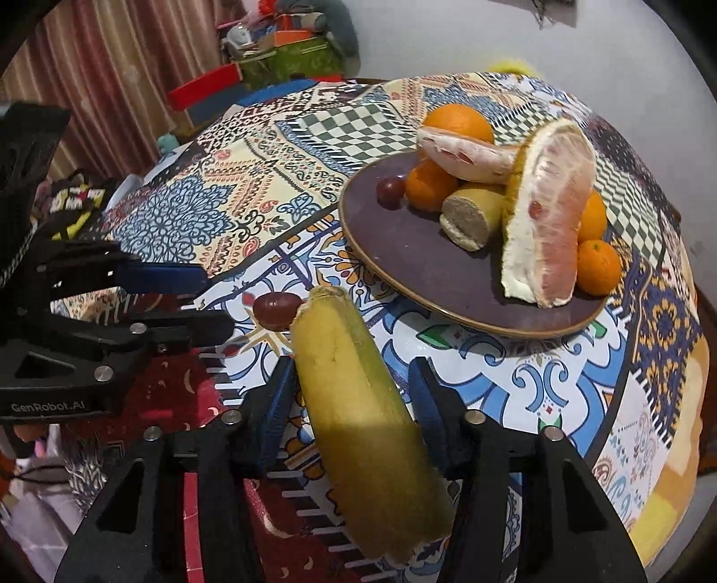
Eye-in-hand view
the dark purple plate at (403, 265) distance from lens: 0.15 m
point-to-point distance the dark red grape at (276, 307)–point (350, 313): 0.04 m
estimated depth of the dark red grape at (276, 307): 0.14 m
